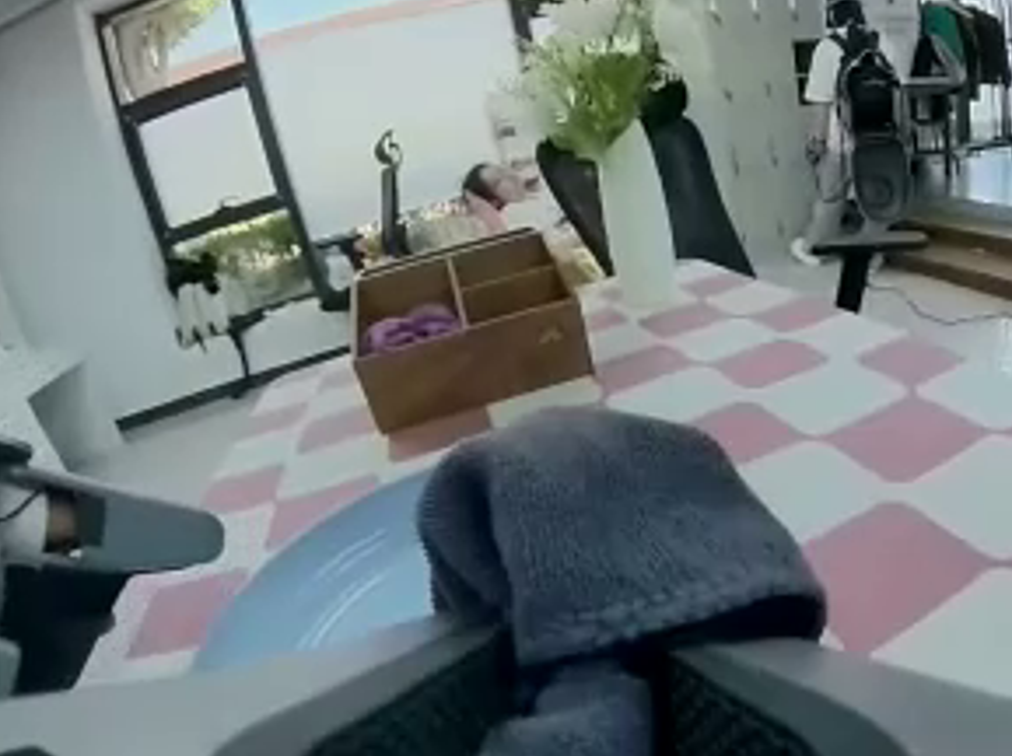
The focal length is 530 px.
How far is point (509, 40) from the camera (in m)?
3.08
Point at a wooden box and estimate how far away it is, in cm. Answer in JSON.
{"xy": [516, 344], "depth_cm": 43.5}
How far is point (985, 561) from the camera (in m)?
0.20
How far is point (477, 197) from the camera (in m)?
2.16
